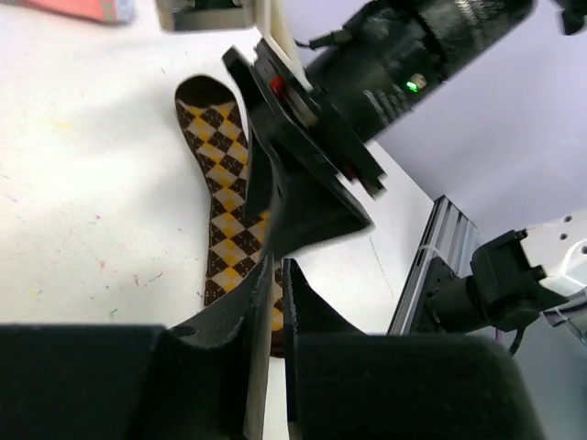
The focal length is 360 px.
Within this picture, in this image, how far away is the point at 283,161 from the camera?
0.17 meters

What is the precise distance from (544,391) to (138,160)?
635 millimetres

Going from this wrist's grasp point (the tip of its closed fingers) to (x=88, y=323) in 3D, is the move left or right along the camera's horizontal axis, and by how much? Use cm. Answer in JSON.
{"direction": "left", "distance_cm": 13.5}

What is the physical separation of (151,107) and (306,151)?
0.930 ft

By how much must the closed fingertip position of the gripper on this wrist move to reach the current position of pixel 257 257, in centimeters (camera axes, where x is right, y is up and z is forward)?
(-2.8, -1.6, 19.7)

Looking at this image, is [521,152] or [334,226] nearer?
[334,226]

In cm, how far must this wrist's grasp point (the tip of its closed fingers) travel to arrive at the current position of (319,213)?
6.9

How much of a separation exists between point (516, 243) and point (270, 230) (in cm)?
29.6

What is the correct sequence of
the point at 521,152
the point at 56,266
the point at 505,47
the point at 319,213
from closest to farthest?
the point at 319,213
the point at 56,266
the point at 505,47
the point at 521,152

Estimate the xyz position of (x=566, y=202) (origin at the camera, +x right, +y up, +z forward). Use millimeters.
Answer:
(462, 34, 598)

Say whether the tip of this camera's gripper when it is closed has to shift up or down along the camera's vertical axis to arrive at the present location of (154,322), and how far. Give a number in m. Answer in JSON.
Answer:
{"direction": "down", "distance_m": 0.058}

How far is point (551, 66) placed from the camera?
512 millimetres

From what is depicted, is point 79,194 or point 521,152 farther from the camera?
point 521,152

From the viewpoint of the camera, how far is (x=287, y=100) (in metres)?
0.17

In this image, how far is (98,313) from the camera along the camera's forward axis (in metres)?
0.25

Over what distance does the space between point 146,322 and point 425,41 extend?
25.6 cm

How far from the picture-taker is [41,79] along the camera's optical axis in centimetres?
32.3

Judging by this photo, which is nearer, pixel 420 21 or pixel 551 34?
pixel 420 21

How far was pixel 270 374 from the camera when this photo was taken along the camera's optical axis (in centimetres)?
4.7

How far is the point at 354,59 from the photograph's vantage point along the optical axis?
0.18 meters

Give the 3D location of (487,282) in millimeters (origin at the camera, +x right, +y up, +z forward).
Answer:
(212, -66, 386)

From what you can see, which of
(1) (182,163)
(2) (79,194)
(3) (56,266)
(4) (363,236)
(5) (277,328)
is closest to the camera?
(5) (277,328)

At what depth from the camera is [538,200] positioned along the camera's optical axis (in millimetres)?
616

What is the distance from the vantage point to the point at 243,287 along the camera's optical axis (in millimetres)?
107

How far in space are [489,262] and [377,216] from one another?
168 millimetres

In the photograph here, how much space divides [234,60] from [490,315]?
365 millimetres

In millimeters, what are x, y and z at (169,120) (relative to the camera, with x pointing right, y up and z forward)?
(-133, 110, 387)
